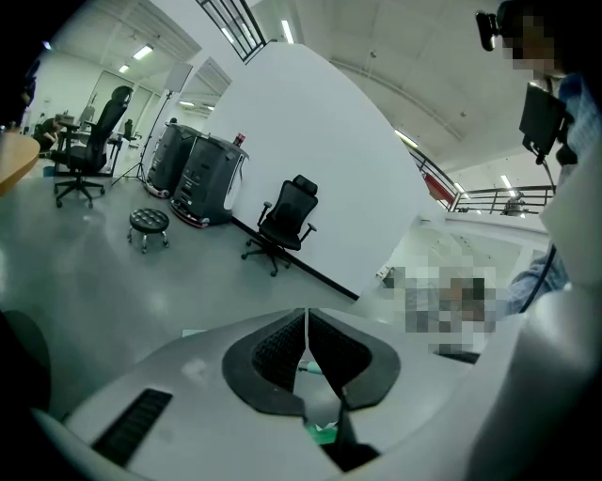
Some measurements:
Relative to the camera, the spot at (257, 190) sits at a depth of 6.5 ft.
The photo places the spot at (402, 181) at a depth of 5.7 ft.
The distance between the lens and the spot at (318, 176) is 6.1 ft.
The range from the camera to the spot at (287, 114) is 5.5 ft.
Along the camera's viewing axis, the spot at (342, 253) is 6.7 ft out.
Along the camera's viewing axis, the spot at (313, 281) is 6.6 ft out.
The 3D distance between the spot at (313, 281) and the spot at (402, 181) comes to 6.5 ft.
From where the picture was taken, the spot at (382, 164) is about 5.7 ft away.
